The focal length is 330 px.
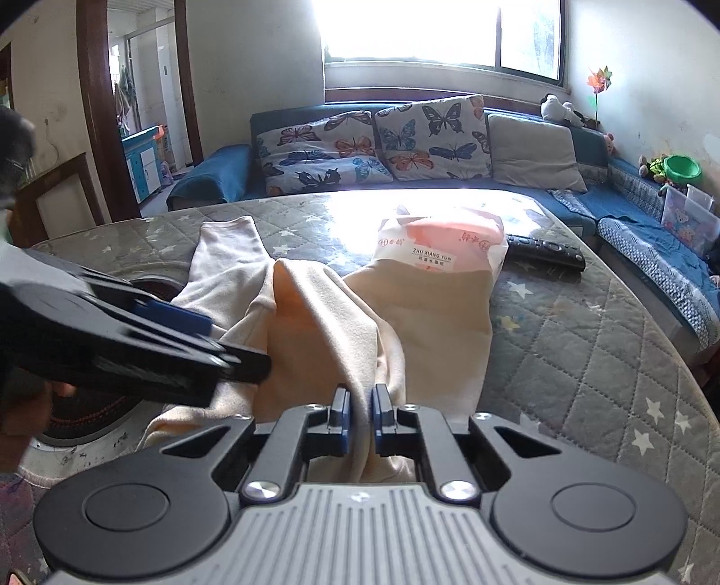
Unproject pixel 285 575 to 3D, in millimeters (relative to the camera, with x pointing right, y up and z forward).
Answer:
(-10, -37, 35)

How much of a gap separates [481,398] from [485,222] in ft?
0.523

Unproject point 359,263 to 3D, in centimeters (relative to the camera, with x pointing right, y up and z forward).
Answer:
(0.0, 5.1, 35.3)

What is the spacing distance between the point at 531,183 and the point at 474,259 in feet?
5.459

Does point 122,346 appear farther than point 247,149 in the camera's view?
No

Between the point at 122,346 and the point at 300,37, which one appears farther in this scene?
the point at 300,37

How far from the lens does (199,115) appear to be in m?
1.581

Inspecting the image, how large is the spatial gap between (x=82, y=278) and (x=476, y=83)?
9.220 feet

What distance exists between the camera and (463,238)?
28.3 cm

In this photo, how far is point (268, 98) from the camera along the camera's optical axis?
1.570 meters

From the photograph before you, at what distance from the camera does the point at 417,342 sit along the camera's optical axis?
25.3 centimetres

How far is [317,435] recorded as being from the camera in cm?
9.1

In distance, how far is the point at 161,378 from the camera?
0.335 feet

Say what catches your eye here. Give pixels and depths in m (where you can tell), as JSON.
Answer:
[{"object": "cream garment", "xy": [315, 324]}, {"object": "grey quilted table", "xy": [585, 360], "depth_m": 0.232}]

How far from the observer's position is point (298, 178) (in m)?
1.413

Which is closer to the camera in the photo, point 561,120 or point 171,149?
point 561,120

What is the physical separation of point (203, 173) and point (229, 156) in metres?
0.271

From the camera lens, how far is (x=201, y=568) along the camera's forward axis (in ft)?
0.111
